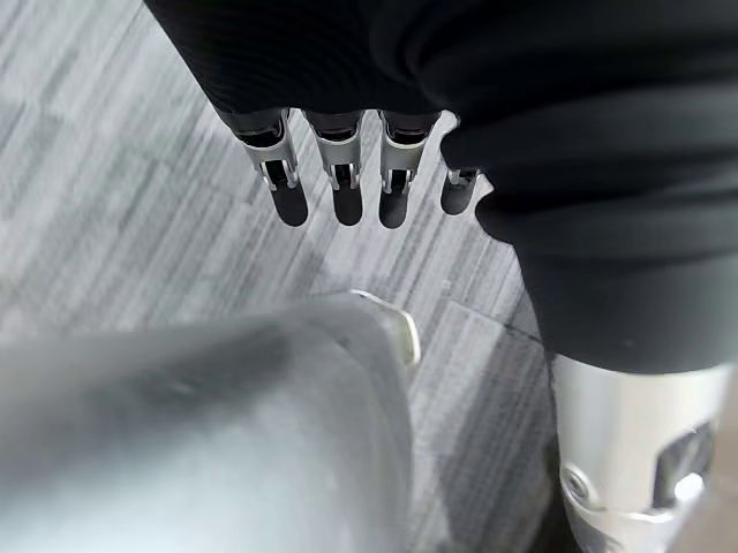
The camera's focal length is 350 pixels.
[request] Looking at this photo, what's the depth of the spot at pixel (679, 520)?
[reply] In this image, the depth of the spot at pixel (679, 520) is roughly 7.7 centimetres.
[request] I'm trying to figure out how much farther back the spot at pixel (509, 281) is than the spot at pixel (280, 68). Any idea?
[reply] The camera's distance to the spot at pixel (509, 281) is greater than its distance to the spot at pixel (280, 68) by 44.0 centimetres.
[request] How far off is the spot at pixel (317, 237) from whoever took this picture?
[reply] The camera sees the spot at pixel (317, 237) at a depth of 48.9 centimetres.
[request] Please determine how far apart the spot at pixel (679, 520) and the spot at pixel (317, 237) are.
[reply] The distance of the spot at pixel (679, 520) from the spot at pixel (317, 237) is about 45.6 centimetres.
[request] Checking: how far is the spot at pixel (509, 281) from the spot at pixel (138, 273)?
[reply] Between the spot at pixel (509, 281) and the spot at pixel (138, 273), the distance is 51.5 centimetres.
[request] Distance between the spot at pixel (140, 149) and the spot at pixel (347, 265) please
[reply] The actual distance between the spot at pixel (140, 149) and the spot at pixel (347, 265) is close to 31.5 centimetres.
